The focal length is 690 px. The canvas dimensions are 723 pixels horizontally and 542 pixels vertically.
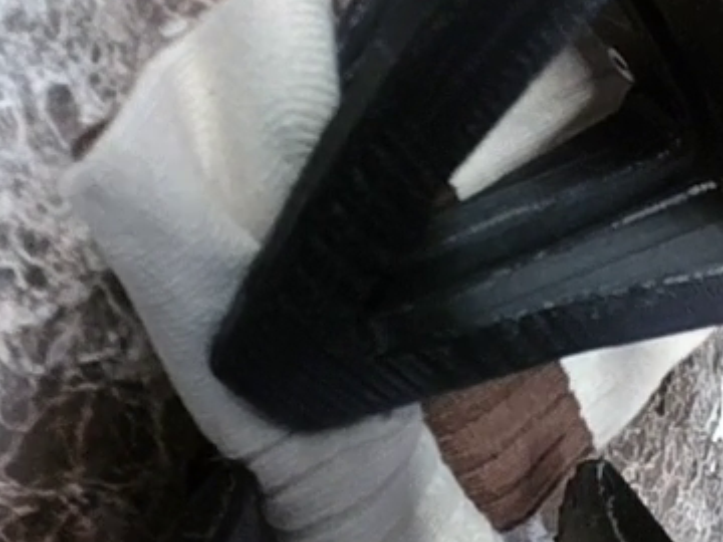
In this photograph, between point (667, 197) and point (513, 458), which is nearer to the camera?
point (667, 197)

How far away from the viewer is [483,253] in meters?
0.07

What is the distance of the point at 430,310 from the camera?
0.231ft

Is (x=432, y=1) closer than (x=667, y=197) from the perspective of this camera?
Yes

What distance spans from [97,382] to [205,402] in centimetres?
1.8

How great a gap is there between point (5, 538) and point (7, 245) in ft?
0.13

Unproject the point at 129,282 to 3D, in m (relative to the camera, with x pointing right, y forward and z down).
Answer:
(-0.024, 0.069, 0.001)

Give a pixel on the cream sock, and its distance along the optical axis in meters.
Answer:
(215,201), 0.066 meters

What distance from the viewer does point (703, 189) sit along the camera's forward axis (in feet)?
0.23

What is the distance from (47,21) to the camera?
7.8 centimetres

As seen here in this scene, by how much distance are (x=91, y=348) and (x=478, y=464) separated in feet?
0.18

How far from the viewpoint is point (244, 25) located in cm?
6.0

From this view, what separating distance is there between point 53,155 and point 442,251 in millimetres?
50

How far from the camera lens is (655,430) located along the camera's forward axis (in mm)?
133

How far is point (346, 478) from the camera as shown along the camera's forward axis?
0.08 metres

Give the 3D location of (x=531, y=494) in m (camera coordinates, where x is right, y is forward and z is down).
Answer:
(0.025, 0.097, 0.034)

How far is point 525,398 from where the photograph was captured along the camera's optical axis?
0.306ft
